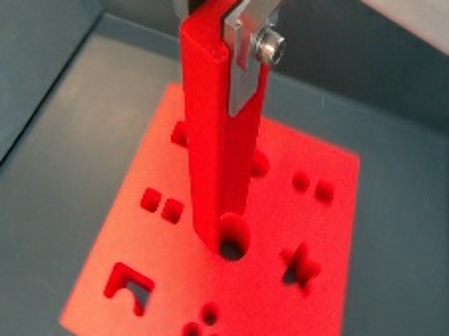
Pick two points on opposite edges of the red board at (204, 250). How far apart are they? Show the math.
Actual size: about 22.8 cm
Edges: (109, 213), (342, 306)
Size in the image = sqrt((342 - 109)^2 + (306 - 213)^2) = 251 px
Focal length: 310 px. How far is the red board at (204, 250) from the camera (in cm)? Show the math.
Distance = focal length * actual size / size in the image = 310 * 22.8 / 251 = 28.2 cm
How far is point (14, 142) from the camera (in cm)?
40.9
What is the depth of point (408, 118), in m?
0.412
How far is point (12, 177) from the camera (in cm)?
38.7
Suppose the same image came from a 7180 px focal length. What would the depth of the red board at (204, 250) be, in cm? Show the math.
Distance = focal length * actual size / size in the image = 7180 * 22.8 / 251 = 652.2 cm
